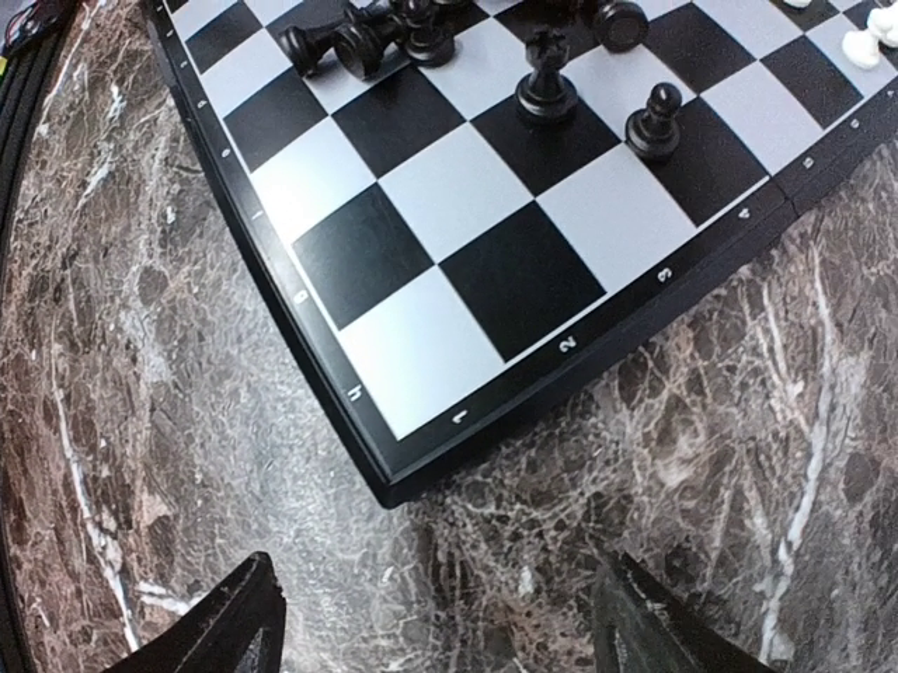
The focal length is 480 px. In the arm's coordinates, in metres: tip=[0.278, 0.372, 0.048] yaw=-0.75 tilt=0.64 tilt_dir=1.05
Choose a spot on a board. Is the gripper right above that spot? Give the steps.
Board: pixel (456, 260)
Spot straight below the gripper: (459, 542)
Error right in the picture: about 0.002 m
Error up in the picture: about 0.076 m
Picture right, in the arm's axes = (cos(yaw), sin(yaw)) = (cos(-0.75), sin(-0.75)) = (0.732, -0.682)
Picture up, in the arm's axes = (-sin(yaw), cos(yaw)) = (0.682, 0.732)
Move = error right * picture right + error up * picture up = 0.002 * (0.732, -0.682) + 0.076 * (0.682, 0.732) = (0.053, 0.054) m
New position = tip + move = (0.278, 0.372) + (0.053, 0.054) = (0.331, 0.426) m
Length of the move = sqrt(0.053^2 + 0.054^2) = 0.076 m
Lined up (within 0.02 m)? 0.076 >= 0.02, so no
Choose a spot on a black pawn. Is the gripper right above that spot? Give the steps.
Black pawn: pixel (653, 129)
Spot straight below the gripper: (459, 542)
Error right in the picture: about 0.058 m
Error up in the picture: about 0.108 m
Picture right, in the arm's axes = (cos(yaw), sin(yaw)) = (cos(-0.75), sin(-0.75)) = (0.732, -0.682)
Picture up, in the arm's axes = (-sin(yaw), cos(yaw)) = (0.682, 0.732)
Move = error right * picture right + error up * picture up = 0.058 * (0.732, -0.682) + 0.108 * (0.682, 0.732) = (0.116, 0.039) m
New position = tip + move = (0.278, 0.372) + (0.116, 0.039) = (0.394, 0.411) m
Length of the move = sqrt(0.116^2 + 0.039^2) = 0.122 m
Lined up (within 0.02 m)? 0.122 >= 0.02, so no
